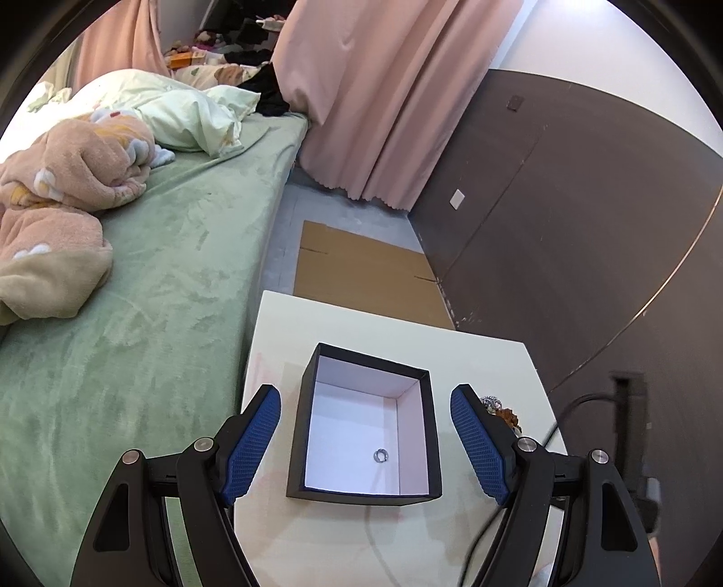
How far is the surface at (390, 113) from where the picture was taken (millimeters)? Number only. 1169
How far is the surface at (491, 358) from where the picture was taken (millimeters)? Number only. 389
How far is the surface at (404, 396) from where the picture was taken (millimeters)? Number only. 264
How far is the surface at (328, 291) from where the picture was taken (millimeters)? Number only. 1027
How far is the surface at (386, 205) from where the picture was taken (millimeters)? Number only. 1767
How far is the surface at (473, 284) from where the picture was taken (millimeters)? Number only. 1103
